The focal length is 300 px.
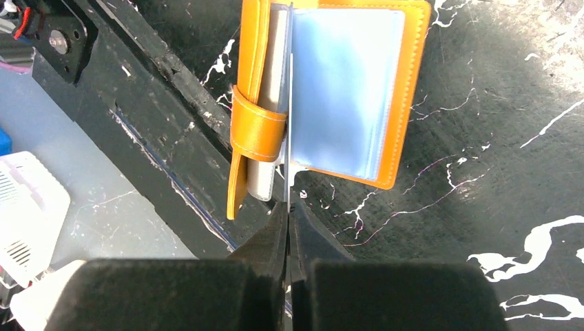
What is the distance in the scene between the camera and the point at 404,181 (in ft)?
0.61

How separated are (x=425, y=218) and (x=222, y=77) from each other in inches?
6.59

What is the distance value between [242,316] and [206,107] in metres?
0.22

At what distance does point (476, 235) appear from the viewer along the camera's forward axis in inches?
7.12

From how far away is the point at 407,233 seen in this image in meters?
0.20

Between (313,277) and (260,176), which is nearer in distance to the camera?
(313,277)

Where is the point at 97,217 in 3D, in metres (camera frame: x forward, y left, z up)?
(0.370, 0.244, -0.061)

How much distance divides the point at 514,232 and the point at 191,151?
9.43 inches

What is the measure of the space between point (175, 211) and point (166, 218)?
22 millimetres

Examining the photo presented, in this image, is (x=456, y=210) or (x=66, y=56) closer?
(x=456, y=210)

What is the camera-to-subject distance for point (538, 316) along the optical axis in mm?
184

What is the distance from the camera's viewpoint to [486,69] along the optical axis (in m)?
0.15

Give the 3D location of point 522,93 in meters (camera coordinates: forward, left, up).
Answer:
(0.144, -0.112, 0.037)

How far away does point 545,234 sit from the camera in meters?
0.16

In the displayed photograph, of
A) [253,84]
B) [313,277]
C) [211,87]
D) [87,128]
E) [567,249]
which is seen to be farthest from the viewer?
[87,128]

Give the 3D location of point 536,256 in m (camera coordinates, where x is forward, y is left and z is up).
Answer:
(0.171, -0.141, -0.051)

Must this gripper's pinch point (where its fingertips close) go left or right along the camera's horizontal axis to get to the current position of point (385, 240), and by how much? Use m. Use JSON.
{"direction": "right", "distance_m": 0.067}

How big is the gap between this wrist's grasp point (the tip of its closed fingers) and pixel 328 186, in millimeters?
68

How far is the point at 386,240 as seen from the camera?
20.9cm

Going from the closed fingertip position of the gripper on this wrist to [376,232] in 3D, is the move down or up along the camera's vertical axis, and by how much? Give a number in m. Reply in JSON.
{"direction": "down", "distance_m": 0.026}

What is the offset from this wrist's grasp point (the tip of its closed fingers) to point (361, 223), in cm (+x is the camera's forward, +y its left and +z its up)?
(6.3, -5.1, -2.0)

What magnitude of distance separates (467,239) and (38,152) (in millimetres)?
468

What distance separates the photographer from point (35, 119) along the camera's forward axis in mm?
342

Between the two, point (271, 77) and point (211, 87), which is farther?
point (211, 87)

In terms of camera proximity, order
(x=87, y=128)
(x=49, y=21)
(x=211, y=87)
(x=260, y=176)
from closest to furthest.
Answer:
(x=260, y=176) < (x=211, y=87) < (x=49, y=21) < (x=87, y=128)

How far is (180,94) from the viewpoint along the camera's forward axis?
0.25 metres

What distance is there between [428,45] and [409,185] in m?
0.08
